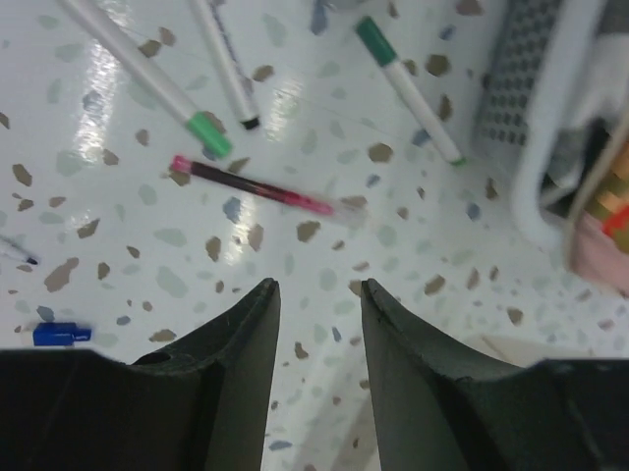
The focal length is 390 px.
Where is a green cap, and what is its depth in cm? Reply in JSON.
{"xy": [368, 29], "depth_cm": 23.9}
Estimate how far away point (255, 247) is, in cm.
28.4
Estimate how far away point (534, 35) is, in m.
0.221
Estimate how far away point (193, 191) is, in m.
0.259
